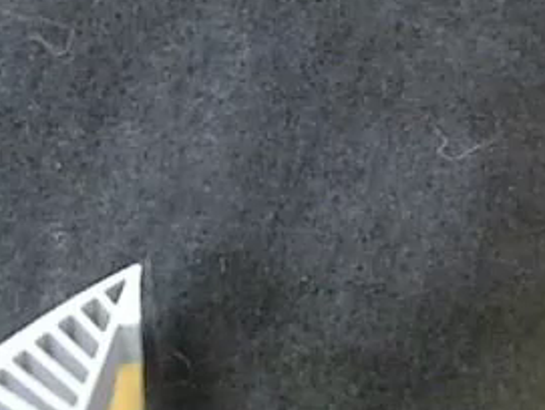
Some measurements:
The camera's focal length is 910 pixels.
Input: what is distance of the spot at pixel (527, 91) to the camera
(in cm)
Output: Around 15.2 centimeters.
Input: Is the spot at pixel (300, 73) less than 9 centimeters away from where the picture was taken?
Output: no
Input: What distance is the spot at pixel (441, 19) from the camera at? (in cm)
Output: 15.2 centimeters.
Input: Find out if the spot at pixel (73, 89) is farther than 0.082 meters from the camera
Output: yes
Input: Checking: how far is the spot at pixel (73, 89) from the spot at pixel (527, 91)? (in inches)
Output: It comes to 3.0 inches.
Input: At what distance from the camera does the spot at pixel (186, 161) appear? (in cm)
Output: The depth is 15.0 centimeters.
